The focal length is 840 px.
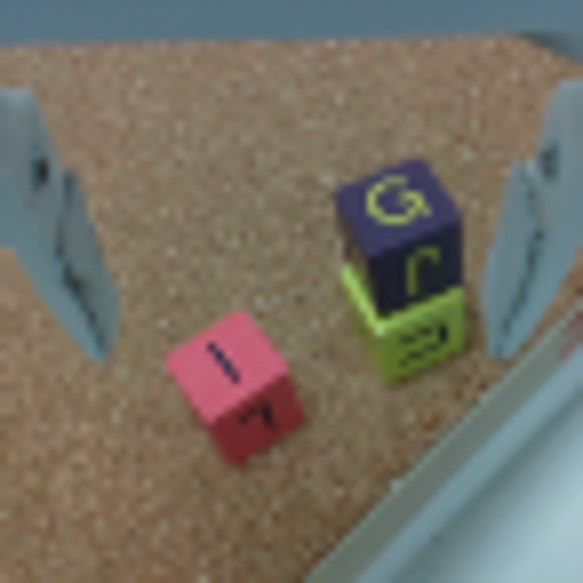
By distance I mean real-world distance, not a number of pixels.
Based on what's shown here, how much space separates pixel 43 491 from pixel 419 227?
0.17m

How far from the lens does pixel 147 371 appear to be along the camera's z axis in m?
0.34

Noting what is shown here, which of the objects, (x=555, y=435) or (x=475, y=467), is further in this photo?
(x=555, y=435)

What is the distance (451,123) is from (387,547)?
19.6 cm

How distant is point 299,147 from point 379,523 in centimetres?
18.7

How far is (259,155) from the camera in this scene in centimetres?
40.8

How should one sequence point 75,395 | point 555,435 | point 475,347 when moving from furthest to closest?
point 555,435
point 75,395
point 475,347

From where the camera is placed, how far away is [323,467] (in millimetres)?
304

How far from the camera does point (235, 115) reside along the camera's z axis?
0.43 m

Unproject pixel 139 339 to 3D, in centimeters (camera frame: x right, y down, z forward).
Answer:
(-6.4, 2.0, 35.5)

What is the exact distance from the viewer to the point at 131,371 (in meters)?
0.35

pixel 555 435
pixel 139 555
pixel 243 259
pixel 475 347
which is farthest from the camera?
pixel 555 435

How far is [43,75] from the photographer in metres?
0.48

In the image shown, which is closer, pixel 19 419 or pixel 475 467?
pixel 19 419

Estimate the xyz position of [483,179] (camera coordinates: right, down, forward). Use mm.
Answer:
(85, -50, 372)

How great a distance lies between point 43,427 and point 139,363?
44 millimetres

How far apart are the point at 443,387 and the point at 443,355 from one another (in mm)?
12

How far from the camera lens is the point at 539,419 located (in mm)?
400

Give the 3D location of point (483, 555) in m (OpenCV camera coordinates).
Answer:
(0.086, 0.119, 0.376)

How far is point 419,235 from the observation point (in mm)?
271

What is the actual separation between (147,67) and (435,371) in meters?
0.25

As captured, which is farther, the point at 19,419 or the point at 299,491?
the point at 19,419

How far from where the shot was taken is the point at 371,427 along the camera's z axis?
0.31 metres
